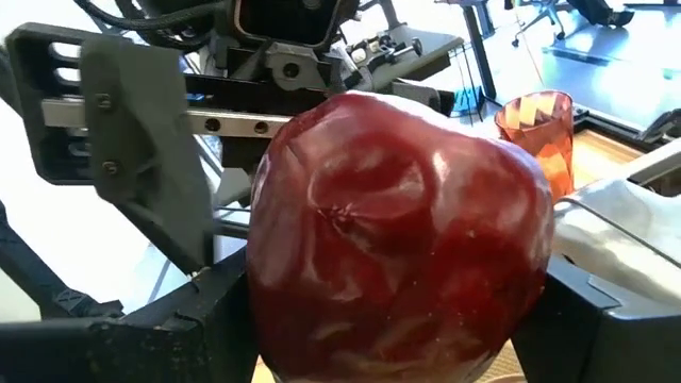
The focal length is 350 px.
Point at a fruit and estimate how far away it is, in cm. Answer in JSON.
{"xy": [400, 235], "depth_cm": 6.0}
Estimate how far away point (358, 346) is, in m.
0.066
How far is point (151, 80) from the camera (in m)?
0.114
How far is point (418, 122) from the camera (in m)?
0.068
